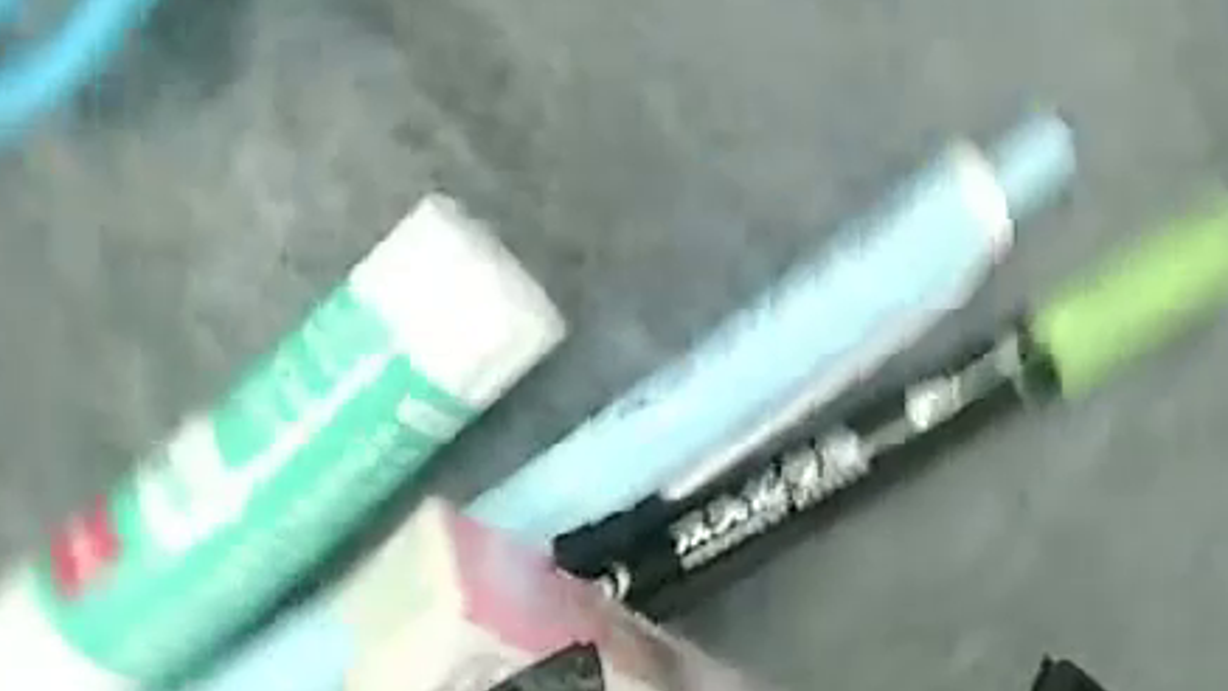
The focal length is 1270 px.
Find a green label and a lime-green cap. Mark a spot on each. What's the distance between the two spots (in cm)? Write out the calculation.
Green label: at (251, 490), depth ≈ 13.0 cm
Lime-green cap: at (1190, 265), depth ≈ 14.9 cm
Offset in the image plane ≈ 10.6 cm
Depth offset = 14.9 - 13.0 = 1.9 cm
Straight-line distance = sqrt(offset in the image plane^2 + depth offset^2) = sqrt(10.6^2 + 1.9^2) = 10.8 cm
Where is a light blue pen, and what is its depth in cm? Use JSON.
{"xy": [895, 271], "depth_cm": 14.3}
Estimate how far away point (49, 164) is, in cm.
13.3
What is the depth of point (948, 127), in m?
0.145
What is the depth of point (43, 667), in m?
0.133
